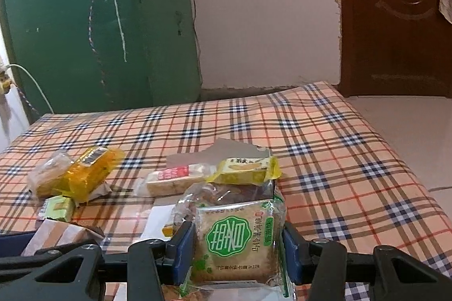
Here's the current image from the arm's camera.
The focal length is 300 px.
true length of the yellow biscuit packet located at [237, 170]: 0.080 meters
